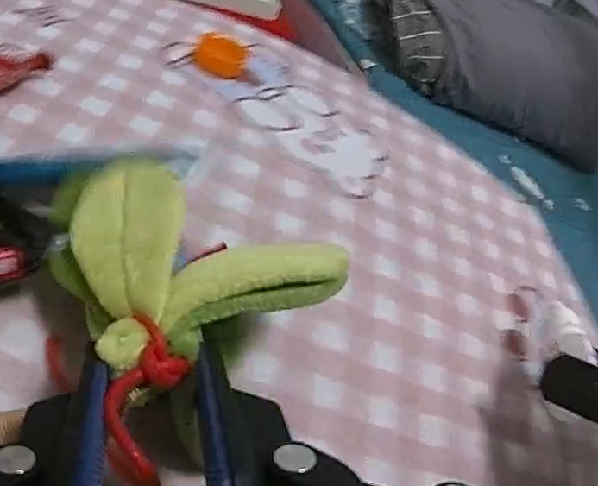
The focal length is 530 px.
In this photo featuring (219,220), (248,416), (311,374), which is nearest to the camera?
(248,416)

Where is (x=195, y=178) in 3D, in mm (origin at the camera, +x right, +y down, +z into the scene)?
(-43, -27, 217)

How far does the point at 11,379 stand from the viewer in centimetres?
12.8

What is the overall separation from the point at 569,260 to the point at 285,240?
1004mm

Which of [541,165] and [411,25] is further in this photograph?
[541,165]

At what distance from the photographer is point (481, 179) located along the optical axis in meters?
0.335

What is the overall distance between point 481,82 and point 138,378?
47.00 inches

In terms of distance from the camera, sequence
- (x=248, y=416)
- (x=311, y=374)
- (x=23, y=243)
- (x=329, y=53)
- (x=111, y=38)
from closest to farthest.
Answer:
1. (x=248, y=416)
2. (x=23, y=243)
3. (x=311, y=374)
4. (x=111, y=38)
5. (x=329, y=53)

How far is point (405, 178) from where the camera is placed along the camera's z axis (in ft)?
0.967

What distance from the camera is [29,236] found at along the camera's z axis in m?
0.137

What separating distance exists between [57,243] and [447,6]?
3.856ft

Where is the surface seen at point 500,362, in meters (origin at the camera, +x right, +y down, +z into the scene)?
(0.097, 0.054, 0.232)

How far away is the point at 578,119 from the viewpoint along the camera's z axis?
1.292 meters

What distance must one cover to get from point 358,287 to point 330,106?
0.135 m

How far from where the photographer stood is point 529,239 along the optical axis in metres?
0.316

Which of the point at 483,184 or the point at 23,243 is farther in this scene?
the point at 483,184

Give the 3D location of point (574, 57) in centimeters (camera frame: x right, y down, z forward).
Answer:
(77.2, -46.5, 123.0)

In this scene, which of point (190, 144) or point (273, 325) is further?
point (190, 144)

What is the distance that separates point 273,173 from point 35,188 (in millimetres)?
118

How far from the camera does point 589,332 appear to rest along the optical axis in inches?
11.37

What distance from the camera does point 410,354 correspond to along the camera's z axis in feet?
0.685

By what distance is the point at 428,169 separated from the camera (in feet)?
1.030

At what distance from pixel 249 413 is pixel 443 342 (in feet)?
0.490
